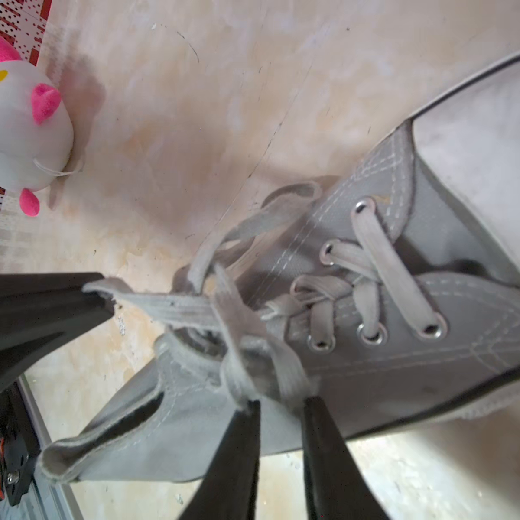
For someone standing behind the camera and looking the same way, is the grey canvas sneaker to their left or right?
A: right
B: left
A
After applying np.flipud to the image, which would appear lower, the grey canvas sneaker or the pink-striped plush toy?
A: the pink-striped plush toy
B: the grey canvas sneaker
A
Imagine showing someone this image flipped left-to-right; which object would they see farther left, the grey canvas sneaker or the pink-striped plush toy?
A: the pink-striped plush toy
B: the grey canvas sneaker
B
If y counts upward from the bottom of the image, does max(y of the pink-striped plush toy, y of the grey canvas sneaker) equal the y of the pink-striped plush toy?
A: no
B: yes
B
